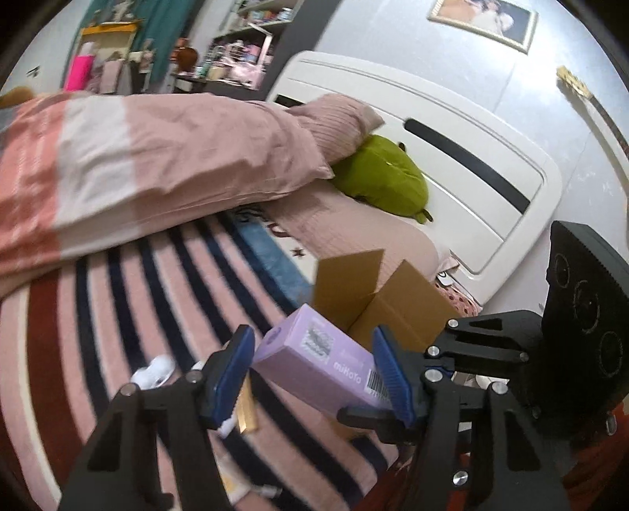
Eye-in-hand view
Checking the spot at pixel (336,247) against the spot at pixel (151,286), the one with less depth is the spot at pixel (151,286).
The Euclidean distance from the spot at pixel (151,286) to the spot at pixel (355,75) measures 110.1 centimetres.
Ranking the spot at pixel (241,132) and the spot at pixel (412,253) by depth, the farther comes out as the spot at pixel (412,253).
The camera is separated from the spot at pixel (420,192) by 65.4 centimetres.
